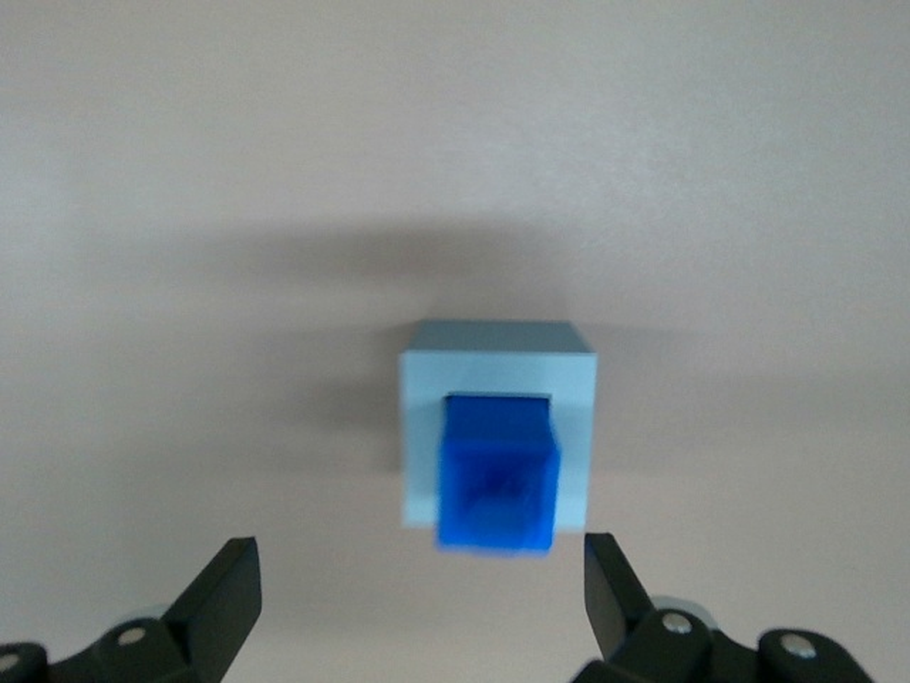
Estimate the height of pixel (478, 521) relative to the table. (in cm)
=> 13.4 cm
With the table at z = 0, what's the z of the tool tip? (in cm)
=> 18.7 cm
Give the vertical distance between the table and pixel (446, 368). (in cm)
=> 7.7 cm
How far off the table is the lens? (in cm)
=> 32.5 cm
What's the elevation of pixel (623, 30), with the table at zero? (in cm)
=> 0.0 cm
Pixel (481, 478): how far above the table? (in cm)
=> 13.1 cm
